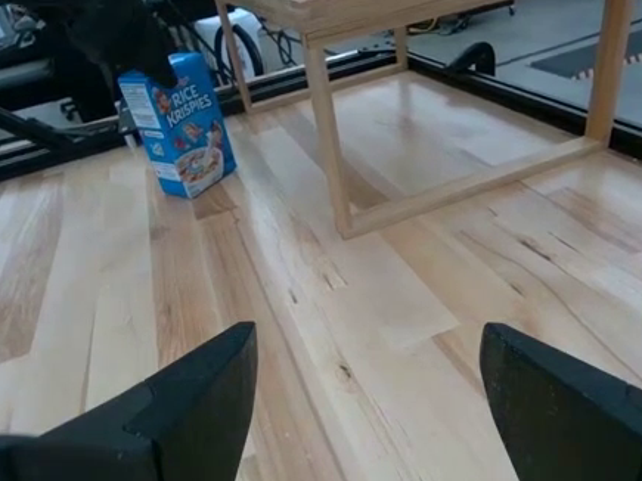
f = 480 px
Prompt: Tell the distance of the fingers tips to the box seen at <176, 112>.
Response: 40.7 cm

